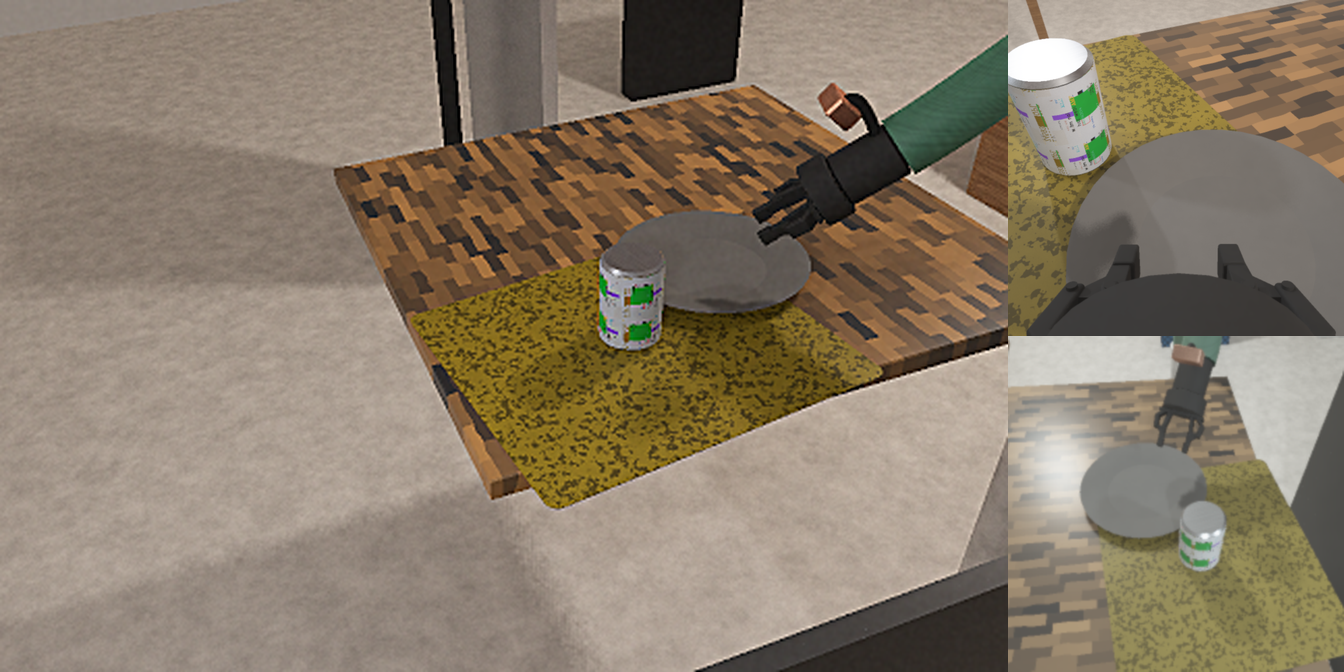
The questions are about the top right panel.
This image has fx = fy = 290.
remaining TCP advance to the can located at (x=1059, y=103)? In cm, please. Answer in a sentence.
The gripper's remaining advance to be level with the can located at (x=1059, y=103) is 9.5 centimeters.
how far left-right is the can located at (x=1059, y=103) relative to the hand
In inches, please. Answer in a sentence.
The sideways correction needed to align the end effector with the can located at (x=1059, y=103) is 3.7 inches to the left.
